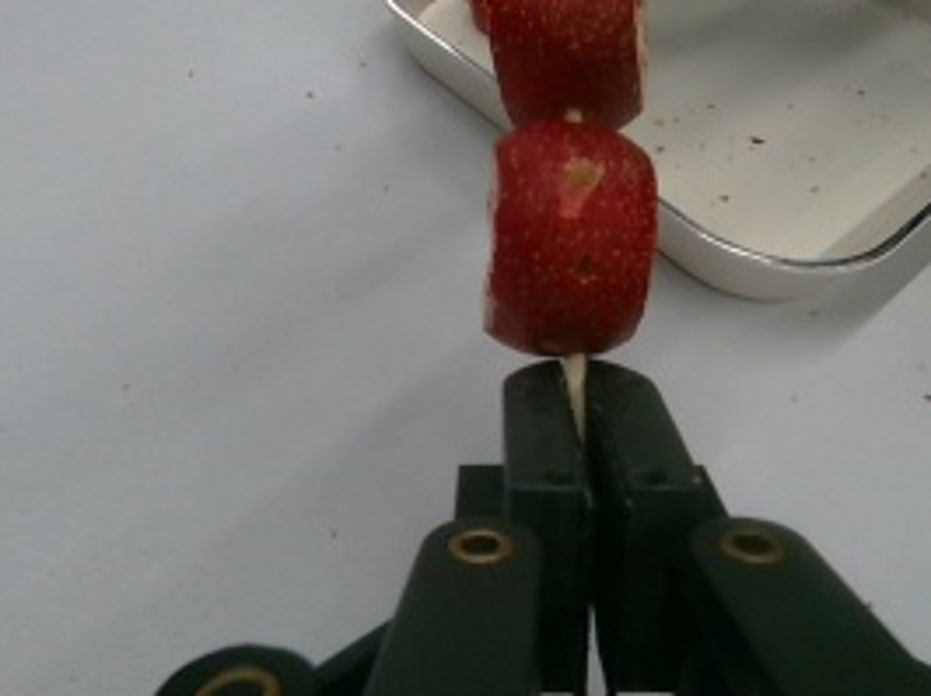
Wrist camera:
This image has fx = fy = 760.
The span of the bumpy red fruit chunk seen at (572,197) along its longest direction is 2.5 centimeters.
In reality, the bumpy red fruit chunk seen at (572,197) is 1.7 centimeters wide.
The direct distance between the white tray seen at (855,75) and the bumpy red fruit chunk seen at (572,197) works out to 17.7 centimeters.
Between the white tray and the bumpy red fruit chunk seen at (572,197), the nearer to the camera turns out to be the bumpy red fruit chunk.
